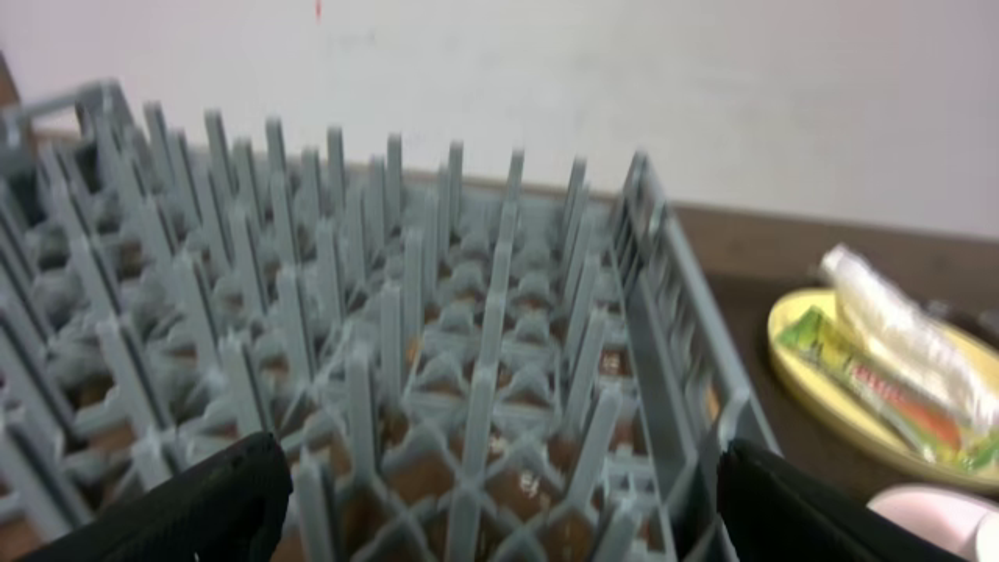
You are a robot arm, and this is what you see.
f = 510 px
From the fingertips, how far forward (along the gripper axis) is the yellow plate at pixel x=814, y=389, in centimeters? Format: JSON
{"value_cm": 21.0}
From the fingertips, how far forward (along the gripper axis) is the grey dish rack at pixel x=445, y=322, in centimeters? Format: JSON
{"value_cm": 23.9}
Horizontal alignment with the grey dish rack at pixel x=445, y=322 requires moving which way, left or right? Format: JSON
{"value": "left"}
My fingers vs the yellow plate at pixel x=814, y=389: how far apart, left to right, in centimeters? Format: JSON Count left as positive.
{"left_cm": -21.5}
